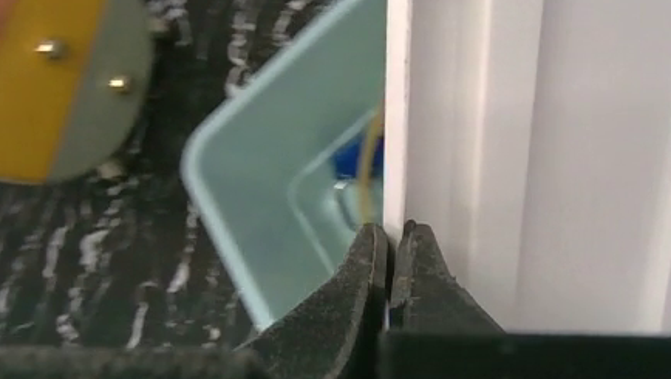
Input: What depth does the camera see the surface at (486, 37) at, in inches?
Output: approximately 5.8 in
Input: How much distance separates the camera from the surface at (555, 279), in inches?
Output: approximately 7.1 in
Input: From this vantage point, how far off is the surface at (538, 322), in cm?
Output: approximately 18.6 cm
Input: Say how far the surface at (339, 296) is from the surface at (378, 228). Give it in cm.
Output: approximately 4.0 cm
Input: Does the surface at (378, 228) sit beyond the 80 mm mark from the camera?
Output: yes
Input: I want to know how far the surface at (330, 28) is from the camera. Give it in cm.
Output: approximately 44.8 cm
